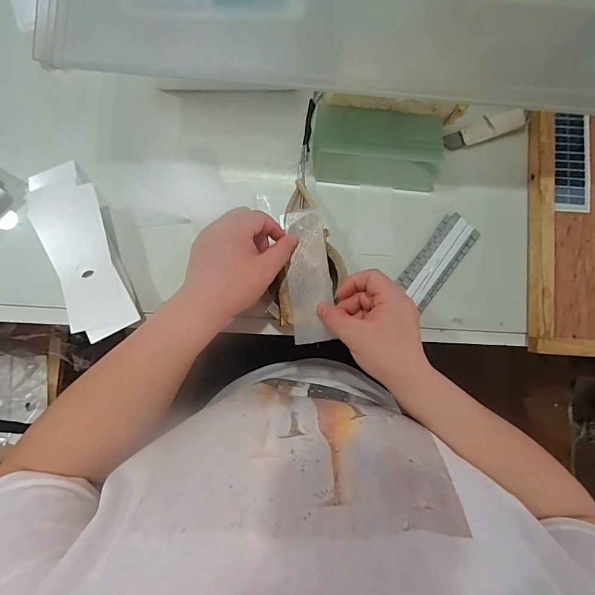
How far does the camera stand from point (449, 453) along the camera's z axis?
0.314 m

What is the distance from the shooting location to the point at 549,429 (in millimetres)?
729

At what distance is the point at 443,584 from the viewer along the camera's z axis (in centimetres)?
20.0

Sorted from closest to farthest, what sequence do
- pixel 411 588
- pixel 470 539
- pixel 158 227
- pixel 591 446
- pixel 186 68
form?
pixel 411 588 < pixel 470 539 < pixel 186 68 < pixel 158 227 < pixel 591 446

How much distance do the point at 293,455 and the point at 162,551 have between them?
0.333 ft

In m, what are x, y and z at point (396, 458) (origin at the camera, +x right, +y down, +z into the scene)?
(0.073, 0.118, 0.274)

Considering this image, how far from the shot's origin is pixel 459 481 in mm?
288

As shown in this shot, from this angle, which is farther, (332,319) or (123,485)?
(332,319)

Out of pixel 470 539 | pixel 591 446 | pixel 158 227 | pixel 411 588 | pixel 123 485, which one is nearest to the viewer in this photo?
pixel 411 588

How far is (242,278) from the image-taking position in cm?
33.4

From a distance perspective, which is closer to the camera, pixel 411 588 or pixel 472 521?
pixel 411 588

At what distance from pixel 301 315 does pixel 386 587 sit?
8.97 inches

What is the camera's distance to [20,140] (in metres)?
0.412

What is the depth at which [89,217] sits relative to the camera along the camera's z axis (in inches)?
14.94

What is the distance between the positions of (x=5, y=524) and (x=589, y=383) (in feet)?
4.384

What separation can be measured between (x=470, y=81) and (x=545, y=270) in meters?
0.222

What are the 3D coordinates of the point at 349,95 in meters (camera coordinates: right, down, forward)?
(0.053, -0.209, 0.383)

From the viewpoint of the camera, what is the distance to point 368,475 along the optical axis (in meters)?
0.264

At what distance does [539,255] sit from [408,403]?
25.2 cm

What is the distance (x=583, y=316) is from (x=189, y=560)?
47.2 centimetres

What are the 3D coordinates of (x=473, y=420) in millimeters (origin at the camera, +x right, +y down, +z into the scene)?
(159, 111, 336)

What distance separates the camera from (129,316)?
1.225 ft

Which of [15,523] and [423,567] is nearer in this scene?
[423,567]
